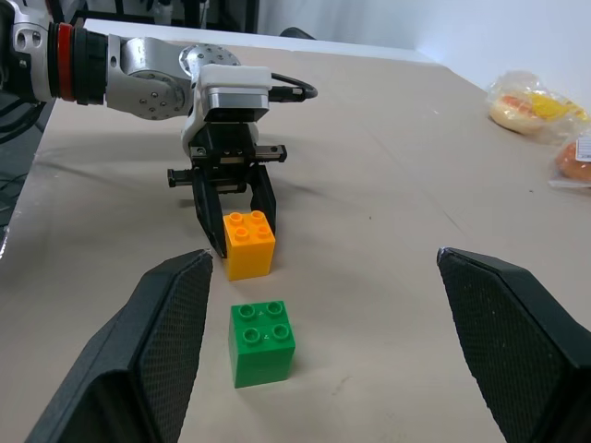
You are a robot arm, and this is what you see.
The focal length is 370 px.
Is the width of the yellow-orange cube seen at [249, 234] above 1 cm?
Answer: yes
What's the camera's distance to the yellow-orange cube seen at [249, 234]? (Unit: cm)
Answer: 24.7
